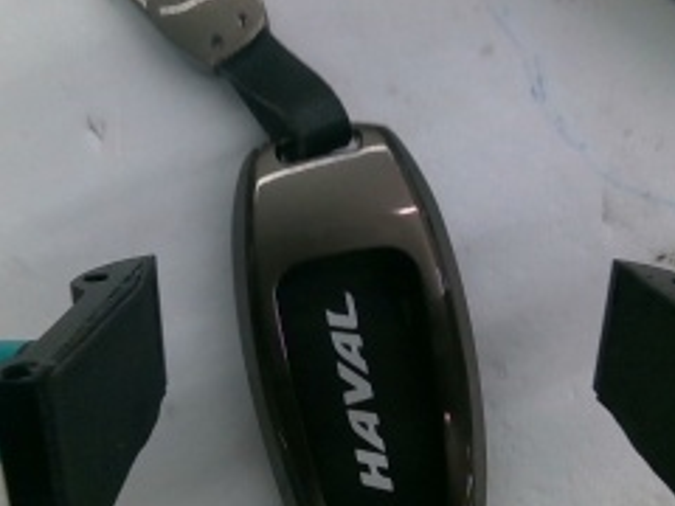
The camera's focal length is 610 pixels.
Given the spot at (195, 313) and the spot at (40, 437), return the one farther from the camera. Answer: the spot at (195, 313)
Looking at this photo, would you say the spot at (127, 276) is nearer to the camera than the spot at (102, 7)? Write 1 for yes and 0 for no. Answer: 1
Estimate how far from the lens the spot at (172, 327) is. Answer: 11.8 cm
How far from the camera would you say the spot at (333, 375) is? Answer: 10.8 cm
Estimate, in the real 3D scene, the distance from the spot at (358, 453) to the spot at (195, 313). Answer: 4.1 cm
